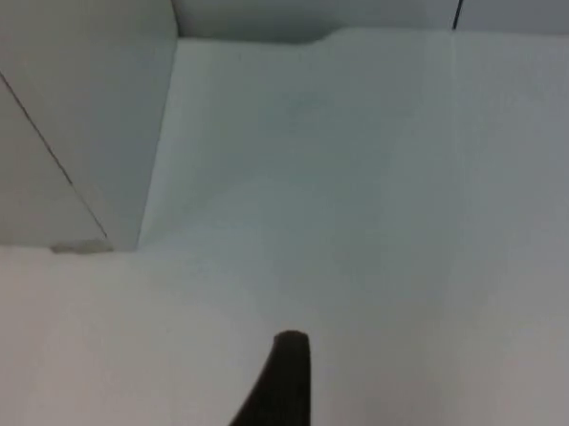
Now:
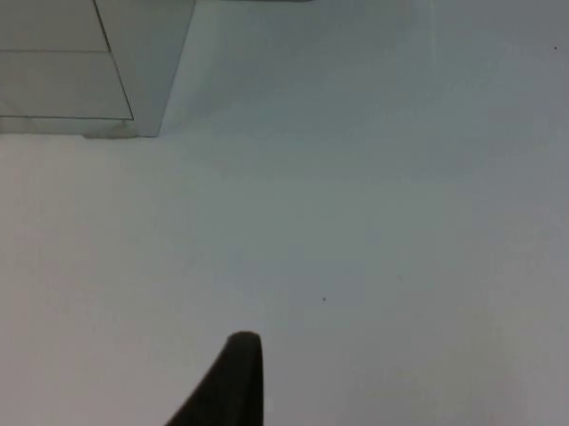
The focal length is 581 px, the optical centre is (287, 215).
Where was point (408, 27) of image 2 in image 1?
[426, 82]
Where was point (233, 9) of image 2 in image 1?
[221, 53]
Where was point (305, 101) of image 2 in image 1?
[306, 194]
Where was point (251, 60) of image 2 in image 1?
[243, 132]
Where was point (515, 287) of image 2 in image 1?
out of view
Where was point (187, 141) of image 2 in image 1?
[170, 254]
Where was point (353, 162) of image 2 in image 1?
[362, 286]
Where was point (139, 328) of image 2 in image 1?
out of view
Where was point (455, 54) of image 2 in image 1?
[481, 124]
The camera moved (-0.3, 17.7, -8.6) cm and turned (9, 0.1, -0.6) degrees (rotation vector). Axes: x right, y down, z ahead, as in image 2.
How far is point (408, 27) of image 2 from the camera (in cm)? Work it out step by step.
Match in image 1: (426, 82)
Lens distortion: small
Corrected for the turn = (426, 82) rotated by (-9, -0.1, 0.6) degrees = (423, 177)
Disparity in y = 177 - 27 = 150 px
Pixels from centre = 177 - 215 = -38 px
Depth = (focal length · move down - pixels from centre · move ahead) / disparity = (581 · 17.7 - (-38) · (-8.6)) / 150 = (10283.7 - 326.8) / 150 = 9956.9 / 150 = 66.4 cm
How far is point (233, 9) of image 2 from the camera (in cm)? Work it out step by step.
Match in image 1: (221, 53)
Lens distortion: small
Corrected for the turn = (221, 53) rotated by (-9, -0.1, 0.6) degrees = (223, 147)
Disparity in y = 147 - 9 = 138 px
Pixels from centre = 147 - 215 = -68 px
Depth = (focal length · move down - pixels from centre · move ahead) / disparity = (581 · 17.7 - (-68) · (-8.6)) / 138 = (10283.7 - 584.8) / 138 = 9698.9 / 138 = 70.3 cm
